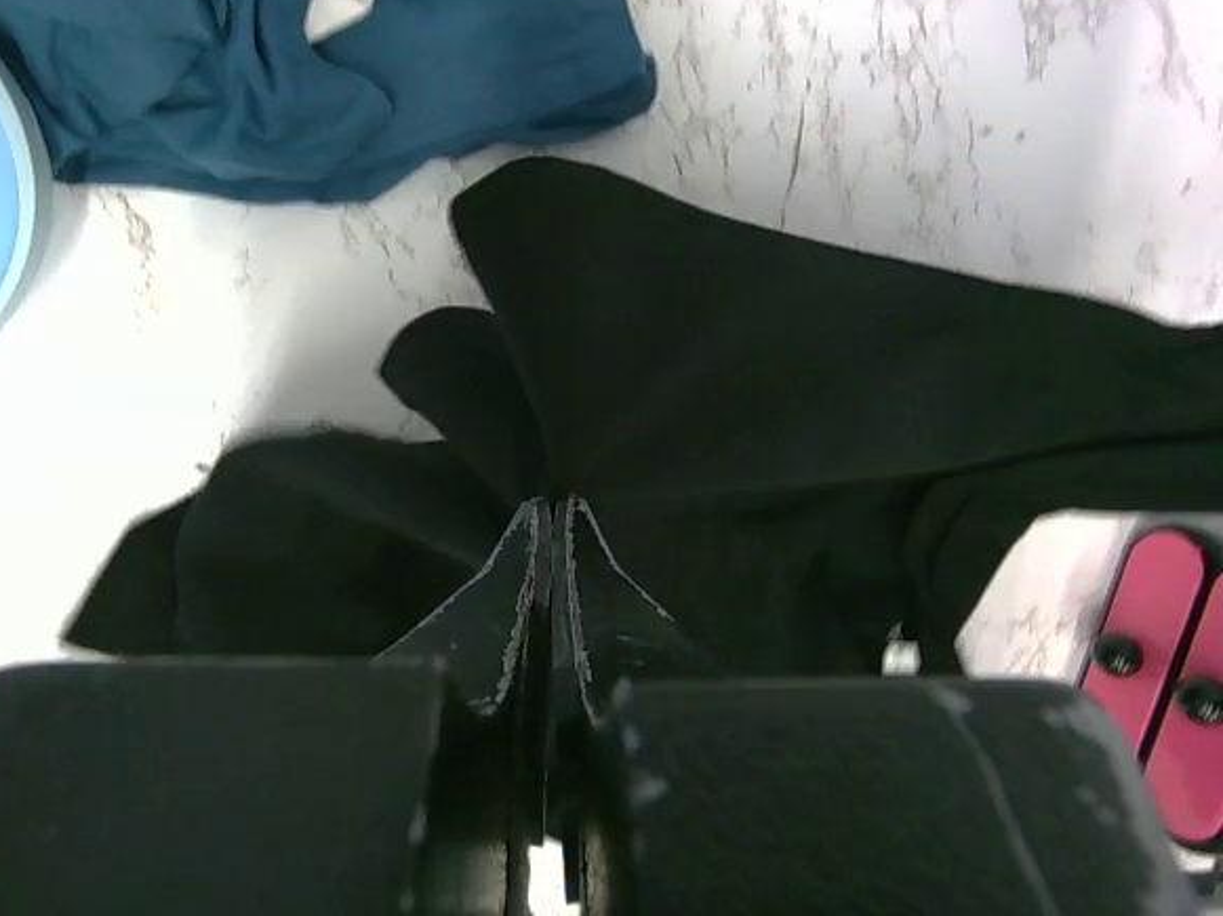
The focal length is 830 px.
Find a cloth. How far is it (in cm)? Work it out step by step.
Position in the image: (201, 93)
Edges: (1, 53), (643, 53)
Apparent span = 643 - 1 = 642 px
Real span: about 27.6 cm
Distance from the camera = focal length * real span / apparent span = 830 * 27.6 / 642 = 35.7 cm
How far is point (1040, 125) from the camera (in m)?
0.504
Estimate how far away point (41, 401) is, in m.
0.389
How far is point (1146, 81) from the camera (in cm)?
51.8
